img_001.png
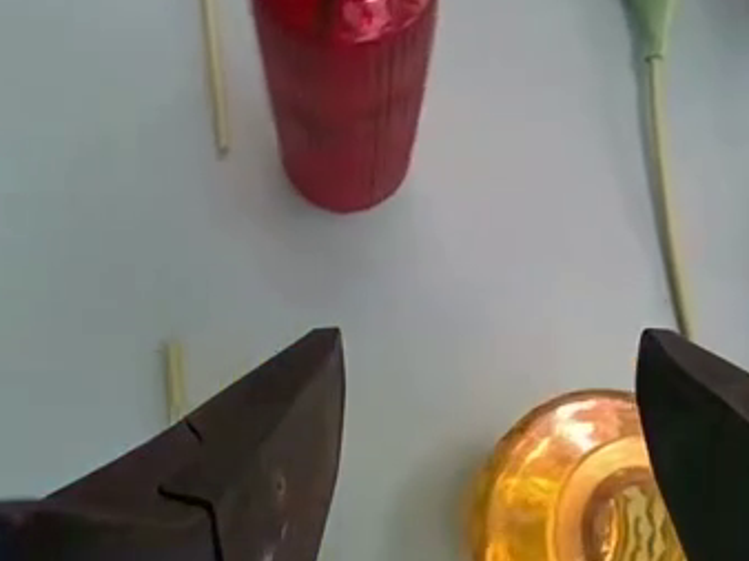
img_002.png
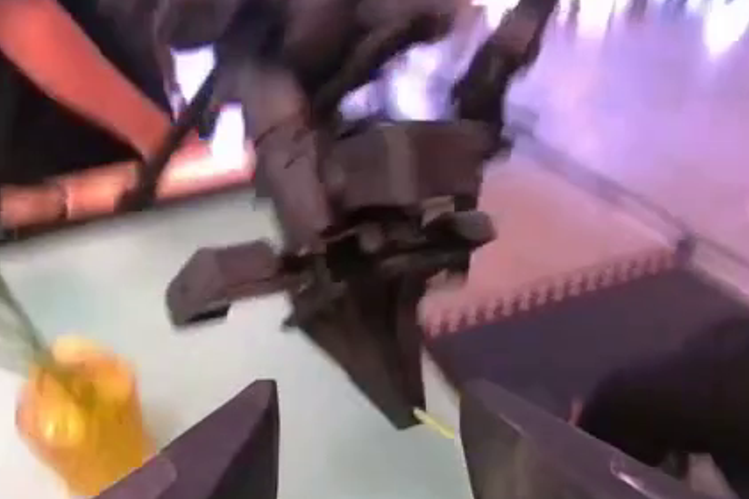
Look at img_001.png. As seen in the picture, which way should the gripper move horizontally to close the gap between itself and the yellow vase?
right
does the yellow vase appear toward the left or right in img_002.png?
left
